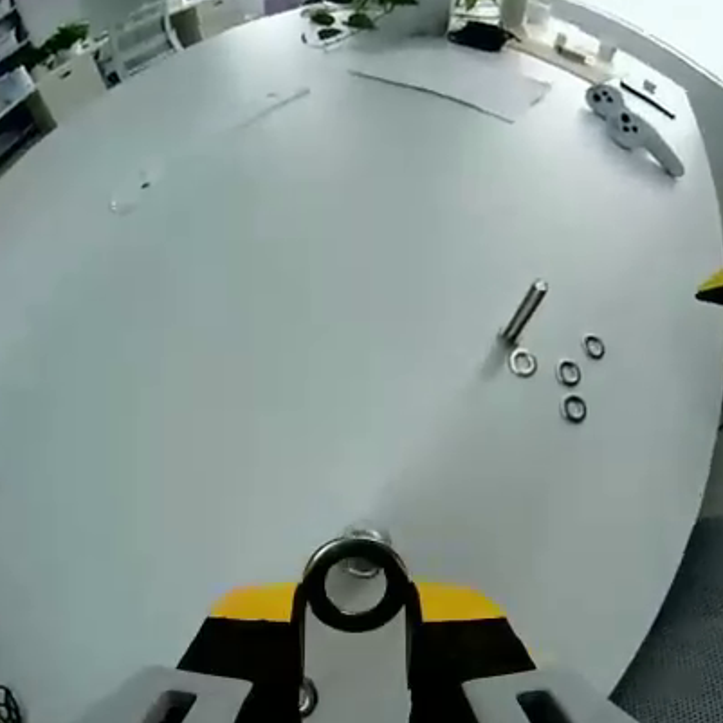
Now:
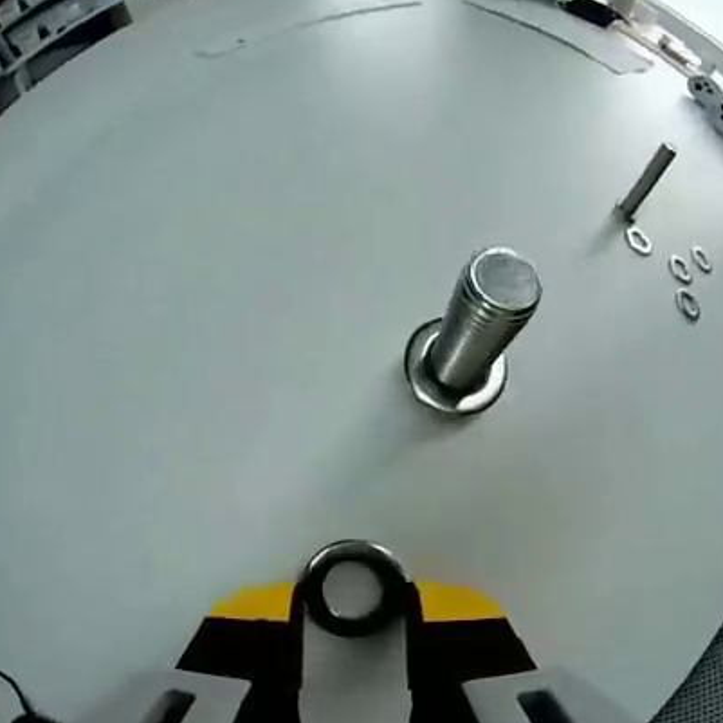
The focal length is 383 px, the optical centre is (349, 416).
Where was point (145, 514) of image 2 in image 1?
hidden
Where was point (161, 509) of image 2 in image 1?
hidden
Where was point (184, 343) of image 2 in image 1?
[178, 548]
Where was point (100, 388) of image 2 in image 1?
[126, 583]
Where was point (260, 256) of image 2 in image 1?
[212, 473]
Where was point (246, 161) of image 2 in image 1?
[177, 368]
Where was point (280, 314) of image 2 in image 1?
[239, 521]
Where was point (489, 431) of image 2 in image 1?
hidden
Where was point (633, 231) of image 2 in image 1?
[517, 353]
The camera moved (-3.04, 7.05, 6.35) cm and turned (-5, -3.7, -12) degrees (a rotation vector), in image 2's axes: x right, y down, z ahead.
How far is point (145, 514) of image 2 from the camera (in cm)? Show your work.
In image 1: hidden, so can't triangulate
Depth by eye ≈ 13.4 cm
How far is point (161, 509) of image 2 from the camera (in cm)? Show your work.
In image 1: hidden, so can't triangulate
Depth by eye ≈ 13.5 cm
